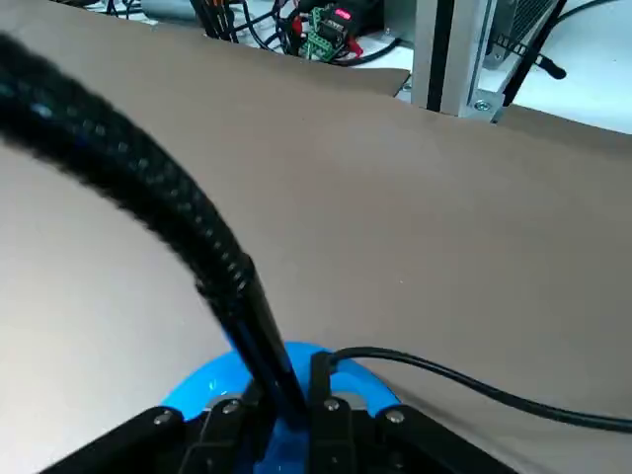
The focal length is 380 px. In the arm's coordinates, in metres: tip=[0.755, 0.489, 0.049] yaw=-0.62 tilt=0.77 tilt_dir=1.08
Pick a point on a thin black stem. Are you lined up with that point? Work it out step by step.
Thin black stem: at (232, 281)
Where the gripper would land if lowered vertically: (296, 372)
Gap right in the picture ≈ 0.007 m (measured parallel to the ground, though from here the point appears left of the landing spot)
Gap up in the picture ≈ -0.016 m (measured parallel to the ground, though from here the point appears above the landing spot)
Picture right, in the arm's axes = (cos(yaw), sin(yaw)) = (cos(-0.62), sin(-0.62)) = (0.814, -0.581)
Picture up, in the arm's axes = (-sin(yaw), cos(yaw)) = (0.581, 0.814)
Move = gap right * picture right + gap up * picture up = 0.007 * (0.814, -0.581) + (-0.016) * (0.581, 0.814) = (-0.004, -0.017) m
Goal = tip + move = (0.755, 0.489) + (-0.004, -0.017) = (0.751, 0.472) m
Distance to move = sqrt((-0.004)^2 + (-0.017)^2) = 0.017 m
Lined up (within 0.02 m)? 0.017 < 0.02, so yes
